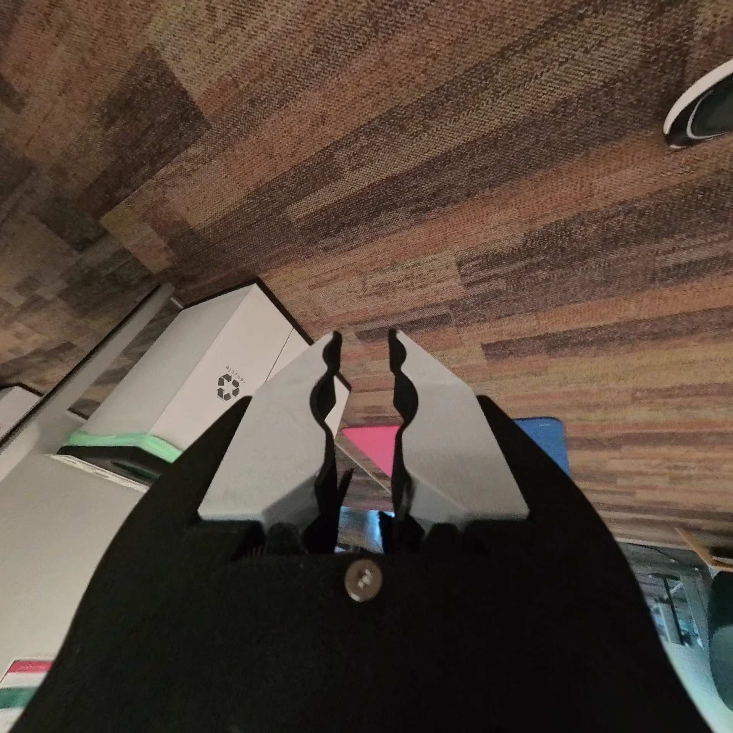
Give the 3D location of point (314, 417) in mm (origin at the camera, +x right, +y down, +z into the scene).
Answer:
(-14, 14, 86)

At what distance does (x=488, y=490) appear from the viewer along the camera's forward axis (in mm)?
67

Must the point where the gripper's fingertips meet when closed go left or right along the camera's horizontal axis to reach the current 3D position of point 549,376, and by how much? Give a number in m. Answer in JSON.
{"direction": "right", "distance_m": 0.776}

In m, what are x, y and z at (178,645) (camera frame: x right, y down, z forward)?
(-0.026, 0.039, 0.042)

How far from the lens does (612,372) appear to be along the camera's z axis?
1.201 m

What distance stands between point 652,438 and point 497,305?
3.660 feet

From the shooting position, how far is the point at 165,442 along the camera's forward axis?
0.858 meters

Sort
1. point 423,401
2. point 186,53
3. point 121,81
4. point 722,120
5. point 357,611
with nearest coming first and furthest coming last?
point 357,611 → point 423,401 → point 722,120 → point 186,53 → point 121,81

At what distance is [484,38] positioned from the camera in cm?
60.6

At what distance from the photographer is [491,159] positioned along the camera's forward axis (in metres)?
0.756

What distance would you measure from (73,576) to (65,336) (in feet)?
5.441

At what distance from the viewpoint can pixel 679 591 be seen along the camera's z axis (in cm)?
304.0

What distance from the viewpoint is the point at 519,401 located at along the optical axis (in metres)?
1.475

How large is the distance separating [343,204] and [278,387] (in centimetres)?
96.9

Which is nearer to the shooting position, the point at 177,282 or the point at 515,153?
the point at 515,153

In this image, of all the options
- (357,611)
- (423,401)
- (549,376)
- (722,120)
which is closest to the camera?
(357,611)

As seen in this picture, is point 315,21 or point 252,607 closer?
point 252,607

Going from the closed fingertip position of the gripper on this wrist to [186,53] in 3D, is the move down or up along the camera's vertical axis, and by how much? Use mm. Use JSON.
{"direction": "up", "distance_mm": 727}

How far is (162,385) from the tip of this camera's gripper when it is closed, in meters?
1.067

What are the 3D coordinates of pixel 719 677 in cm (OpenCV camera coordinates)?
(204.2, 179.5, 177.7)

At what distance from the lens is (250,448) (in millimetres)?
77

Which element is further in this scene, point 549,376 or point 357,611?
point 549,376

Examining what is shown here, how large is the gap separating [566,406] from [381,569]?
1.663m

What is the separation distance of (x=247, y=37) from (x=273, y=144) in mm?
203

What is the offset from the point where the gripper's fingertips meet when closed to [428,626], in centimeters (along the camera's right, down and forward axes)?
(0.9, 5.3, -10.7)

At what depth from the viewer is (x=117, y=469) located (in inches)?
37.46

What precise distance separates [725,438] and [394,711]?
80.73 inches
